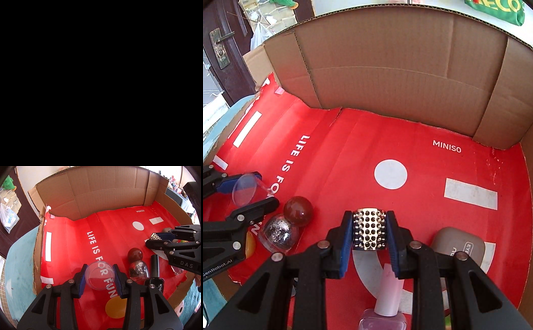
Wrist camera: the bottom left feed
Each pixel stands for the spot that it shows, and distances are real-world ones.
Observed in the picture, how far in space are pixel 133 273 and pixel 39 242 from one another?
0.144 meters

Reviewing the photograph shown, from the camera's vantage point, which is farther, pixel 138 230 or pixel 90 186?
pixel 138 230

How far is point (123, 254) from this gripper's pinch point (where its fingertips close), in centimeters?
4.8

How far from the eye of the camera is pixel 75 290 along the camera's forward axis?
6.6 centimetres

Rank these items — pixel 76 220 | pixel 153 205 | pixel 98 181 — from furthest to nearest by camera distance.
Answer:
pixel 153 205
pixel 76 220
pixel 98 181

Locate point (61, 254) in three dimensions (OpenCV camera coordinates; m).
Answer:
(-0.065, 0.013, 0.120)

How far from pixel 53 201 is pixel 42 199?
26 mm

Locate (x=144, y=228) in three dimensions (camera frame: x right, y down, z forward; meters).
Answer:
(0.109, -0.042, 0.164)

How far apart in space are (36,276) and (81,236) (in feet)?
0.391

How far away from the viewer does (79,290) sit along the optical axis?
0.067m

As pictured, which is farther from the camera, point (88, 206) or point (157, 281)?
point (88, 206)

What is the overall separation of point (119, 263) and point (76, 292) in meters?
0.086

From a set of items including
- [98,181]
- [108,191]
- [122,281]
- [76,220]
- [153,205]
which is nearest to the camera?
[122,281]

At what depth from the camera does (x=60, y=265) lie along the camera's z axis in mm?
109

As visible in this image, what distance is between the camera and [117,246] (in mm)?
143

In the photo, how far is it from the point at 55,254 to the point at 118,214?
0.175 meters

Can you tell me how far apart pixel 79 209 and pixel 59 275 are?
0.149 metres

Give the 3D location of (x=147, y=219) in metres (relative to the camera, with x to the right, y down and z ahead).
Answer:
(0.136, -0.079, 0.184)

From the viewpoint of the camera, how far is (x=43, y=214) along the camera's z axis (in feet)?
0.372

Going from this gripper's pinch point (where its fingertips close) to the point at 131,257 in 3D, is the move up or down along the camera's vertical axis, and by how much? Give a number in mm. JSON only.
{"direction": "up", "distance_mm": 19}

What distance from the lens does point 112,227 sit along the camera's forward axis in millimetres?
166

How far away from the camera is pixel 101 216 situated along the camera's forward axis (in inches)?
7.19

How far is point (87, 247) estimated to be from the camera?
0.149m

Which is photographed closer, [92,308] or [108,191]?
[92,308]

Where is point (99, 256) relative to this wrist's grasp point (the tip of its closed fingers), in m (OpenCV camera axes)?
(0.000, -0.017, 0.008)

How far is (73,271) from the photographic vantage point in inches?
4.48

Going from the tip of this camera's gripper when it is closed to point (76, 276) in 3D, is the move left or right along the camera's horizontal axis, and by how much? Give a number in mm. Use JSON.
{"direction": "left", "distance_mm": 28}
